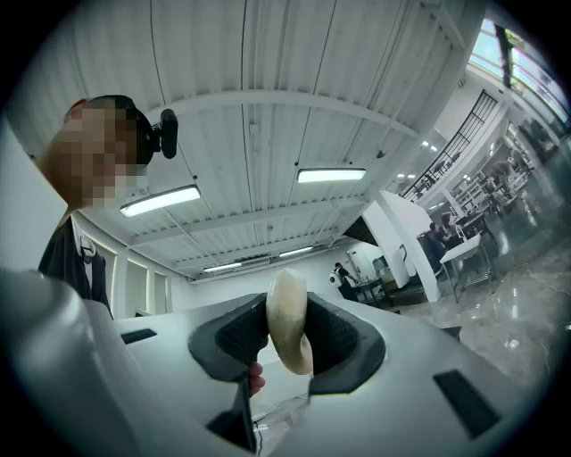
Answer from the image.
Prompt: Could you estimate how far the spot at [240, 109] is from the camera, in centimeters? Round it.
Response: about 106 cm

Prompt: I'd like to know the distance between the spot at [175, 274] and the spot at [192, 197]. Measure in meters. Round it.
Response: about 3.73 m

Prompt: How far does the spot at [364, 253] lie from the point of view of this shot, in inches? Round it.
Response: about 214 in

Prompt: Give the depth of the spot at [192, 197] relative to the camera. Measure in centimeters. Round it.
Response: about 142 cm

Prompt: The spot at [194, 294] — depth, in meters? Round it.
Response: about 4.10 m

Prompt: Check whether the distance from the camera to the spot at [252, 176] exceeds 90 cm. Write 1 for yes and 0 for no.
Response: 1

